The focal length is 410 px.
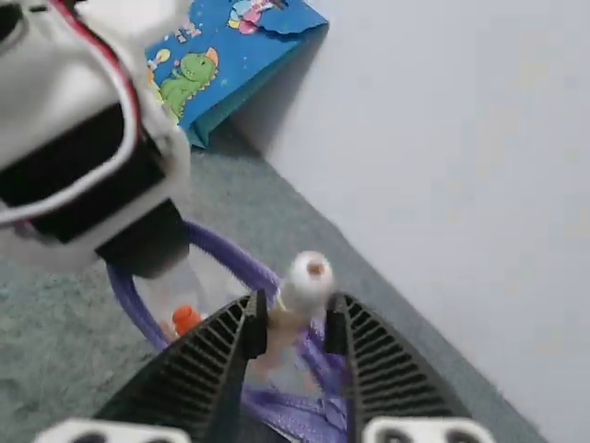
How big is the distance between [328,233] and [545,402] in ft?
0.973

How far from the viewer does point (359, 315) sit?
10.9 cm

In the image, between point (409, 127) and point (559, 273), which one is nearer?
point (559, 273)

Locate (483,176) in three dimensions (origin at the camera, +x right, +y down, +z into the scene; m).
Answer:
(0.195, -0.050, 0.452)

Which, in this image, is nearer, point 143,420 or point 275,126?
point 143,420

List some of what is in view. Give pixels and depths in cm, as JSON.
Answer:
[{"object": "white pen", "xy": [301, 281], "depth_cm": 11.5}]

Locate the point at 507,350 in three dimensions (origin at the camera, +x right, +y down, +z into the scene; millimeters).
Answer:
(223, 140, 458)

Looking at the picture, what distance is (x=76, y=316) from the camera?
0.299 metres

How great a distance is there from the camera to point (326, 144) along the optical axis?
0.579m

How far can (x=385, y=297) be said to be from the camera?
0.476 meters

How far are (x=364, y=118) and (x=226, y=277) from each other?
0.916 ft

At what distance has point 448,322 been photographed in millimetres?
493

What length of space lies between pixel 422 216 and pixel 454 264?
67mm

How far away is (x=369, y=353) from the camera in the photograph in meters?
0.096

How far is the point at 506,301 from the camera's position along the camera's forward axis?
45.3 cm

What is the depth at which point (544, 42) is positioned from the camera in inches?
15.73

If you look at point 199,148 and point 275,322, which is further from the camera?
point 199,148

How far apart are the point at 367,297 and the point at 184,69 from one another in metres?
0.382
